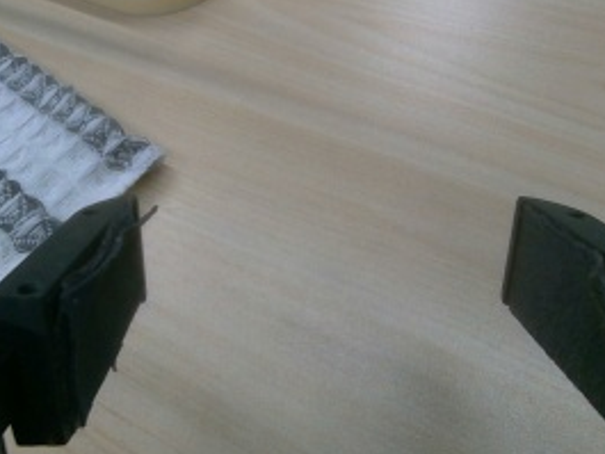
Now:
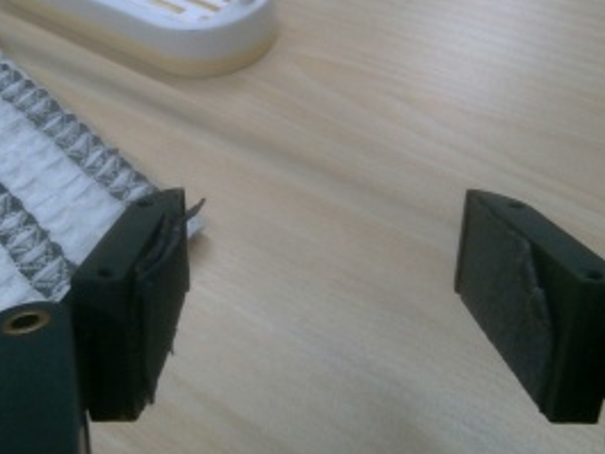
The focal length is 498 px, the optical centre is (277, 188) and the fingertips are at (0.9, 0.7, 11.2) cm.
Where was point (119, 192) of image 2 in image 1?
[76, 126]
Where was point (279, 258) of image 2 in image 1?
[244, 181]
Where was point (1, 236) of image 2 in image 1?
out of view
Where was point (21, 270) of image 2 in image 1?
out of view
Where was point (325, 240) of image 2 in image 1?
[289, 161]
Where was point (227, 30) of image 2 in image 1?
out of view
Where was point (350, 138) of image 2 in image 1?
[310, 62]
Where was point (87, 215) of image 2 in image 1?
[45, 151]
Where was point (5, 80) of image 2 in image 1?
out of view
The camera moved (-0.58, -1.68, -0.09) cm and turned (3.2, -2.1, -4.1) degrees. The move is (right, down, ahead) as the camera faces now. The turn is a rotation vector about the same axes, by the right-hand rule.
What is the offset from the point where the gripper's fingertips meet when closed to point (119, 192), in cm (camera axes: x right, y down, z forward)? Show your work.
In image 1: (76, 126)
Lens distortion: small
Without the rotation = (76, 126) rotated by (-3.2, 2.1, 4.1) degrees = (102, 141)
Parallax in y = 141 - 192 = -51 px
Pixels from centre = 141 - 188 = -47 px
Depth = (focal length · move down - pixels from centre · move ahead) / parallax = (498 · (-1.68) - (-47) · (-0.09)) / (-51) = (-836.64 - 4.23) / (-51) = -840.87 / (-51) = 16.5 cm
Right of the camera = (x - centre x) · depth / focal length = (119 - 277) · 16.5 / 498 = -5.2 cm
Down from the camera = (y - centre y) · depth / focal length = (192 - 188) · 16.5 / 498 = 0.1 cm
From the fingertips = (right, down, depth) - fingertips = (-5.2, 0.1, 16.5) - (0.9, 0.7, 11.2) = (-6.1, -0.6, 5.3) cm
Between the fingers? no
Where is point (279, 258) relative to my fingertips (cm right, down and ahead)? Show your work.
In image 1: (244, 181)
Lens distortion: small
Without the rotation = (244, 181) rotated by (-3.2, 2.1, 4.1) degrees = (262, 207)
Parallax in y = 207 - 258 = -51 px
Pixels from centre = 207 - 188 = 19 px
Depth = (focal length · move down - pixels from centre · move ahead) / parallax = (498 · (-1.68) - 19 · (-0.09)) / (-51) = (-836.64 - (-1.71)) / (-51) = -834.93 / (-51) = 16.4 cm
Right of the camera = (x - centre x) · depth / focal length = (279 - 277) · 16.4 / 498 = 0.1 cm
Down from the camera = (y - centre y) · depth / focal length = (258 - 188) · 16.4 / 498 = 2.3 cm
From the fingertips = (right, down, depth) - fingertips = (0.1, 2.3, 16.4) - (0.9, 0.7, 11.2) = (-0.8, 1.6, 5.2) cm
Between the fingers? no
